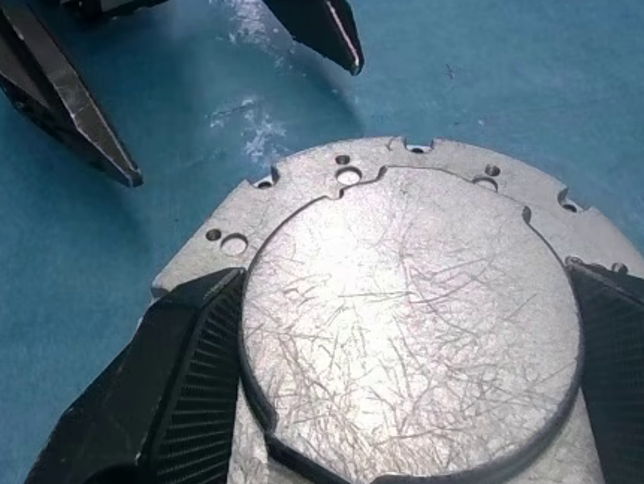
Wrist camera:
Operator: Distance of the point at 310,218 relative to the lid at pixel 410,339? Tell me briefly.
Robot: The distance is about 0.030 m.
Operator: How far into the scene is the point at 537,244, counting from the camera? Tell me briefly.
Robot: I'd estimate 0.104 m.
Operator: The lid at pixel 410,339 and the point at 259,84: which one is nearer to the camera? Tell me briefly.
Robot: Closer: the lid at pixel 410,339
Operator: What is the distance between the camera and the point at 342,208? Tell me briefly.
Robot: 0.111 m or so.
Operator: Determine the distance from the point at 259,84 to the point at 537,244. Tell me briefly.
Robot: Close to 0.131 m.
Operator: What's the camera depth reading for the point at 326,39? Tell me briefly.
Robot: Estimated at 0.185 m.
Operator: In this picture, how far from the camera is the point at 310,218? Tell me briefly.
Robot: It's about 0.110 m away.
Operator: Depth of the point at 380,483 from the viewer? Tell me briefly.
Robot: Close to 0.081 m.
